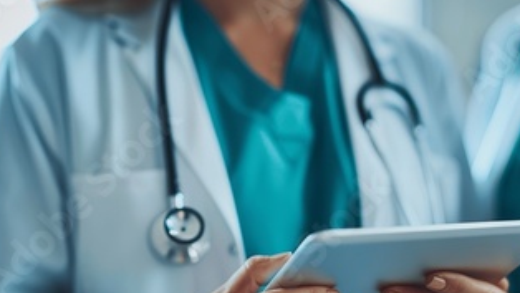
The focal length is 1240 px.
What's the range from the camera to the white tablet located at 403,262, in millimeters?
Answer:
896 mm
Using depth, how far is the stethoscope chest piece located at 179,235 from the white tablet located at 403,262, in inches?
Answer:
8.1 in
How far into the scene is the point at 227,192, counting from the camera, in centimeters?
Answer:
104.2 cm
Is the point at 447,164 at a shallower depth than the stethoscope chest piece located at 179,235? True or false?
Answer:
false
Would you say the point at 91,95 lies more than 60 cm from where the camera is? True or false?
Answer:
true
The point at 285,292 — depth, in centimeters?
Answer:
87.6 cm
